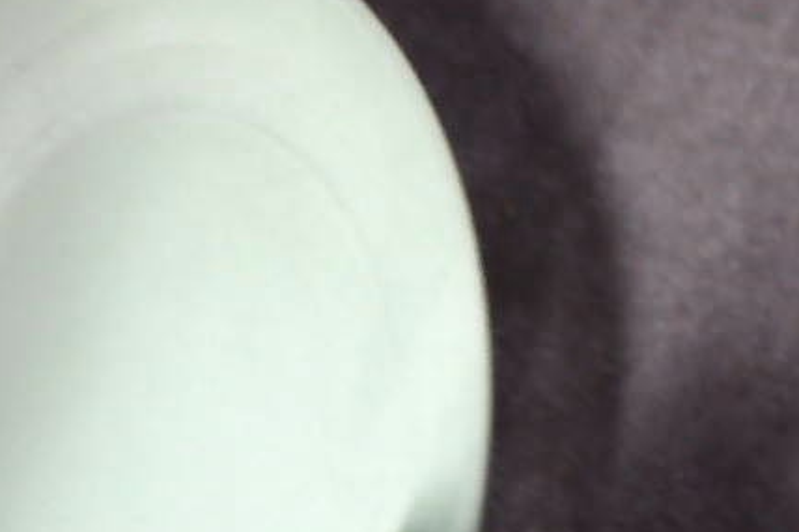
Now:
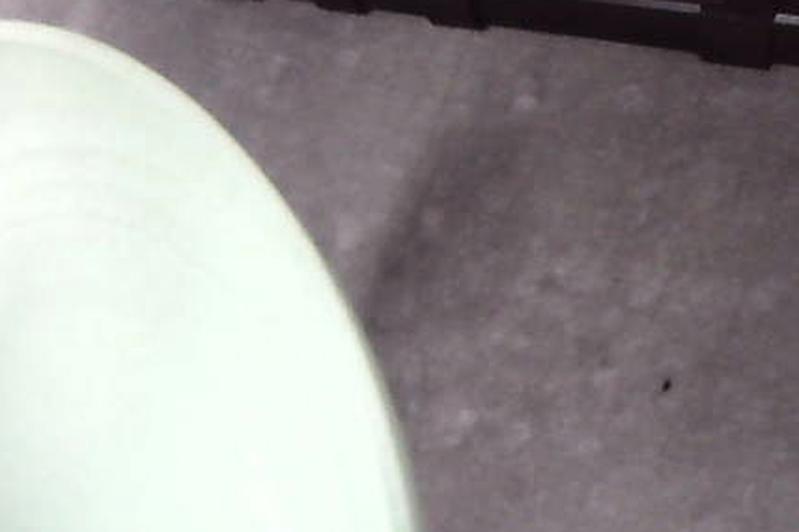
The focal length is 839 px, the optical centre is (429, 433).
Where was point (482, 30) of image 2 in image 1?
out of view
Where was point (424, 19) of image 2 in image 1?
out of view
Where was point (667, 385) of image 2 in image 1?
out of view
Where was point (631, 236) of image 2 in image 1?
out of view
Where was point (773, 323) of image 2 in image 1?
out of view
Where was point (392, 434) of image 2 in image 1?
moved
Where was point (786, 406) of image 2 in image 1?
out of view
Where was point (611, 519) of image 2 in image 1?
out of view
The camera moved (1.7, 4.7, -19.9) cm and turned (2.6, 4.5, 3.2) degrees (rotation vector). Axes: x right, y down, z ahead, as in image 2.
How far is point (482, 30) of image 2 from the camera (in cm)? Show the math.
Match in image 1: out of view, so can't triangulate
Depth by eye ≈ 33.1 cm
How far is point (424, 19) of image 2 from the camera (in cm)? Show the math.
Match in image 1: out of view, so can't triangulate
Depth by eye ≈ 34.3 cm
